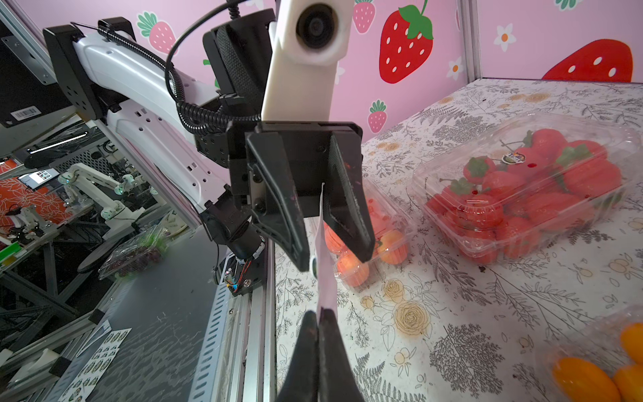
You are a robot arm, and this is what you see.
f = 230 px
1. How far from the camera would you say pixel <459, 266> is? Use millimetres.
291 mm
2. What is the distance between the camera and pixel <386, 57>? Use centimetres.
68.4 cm
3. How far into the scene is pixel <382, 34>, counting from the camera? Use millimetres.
656 mm
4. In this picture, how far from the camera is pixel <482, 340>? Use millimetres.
226 mm
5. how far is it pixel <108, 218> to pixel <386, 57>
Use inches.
55.5 in
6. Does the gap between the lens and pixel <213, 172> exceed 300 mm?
yes
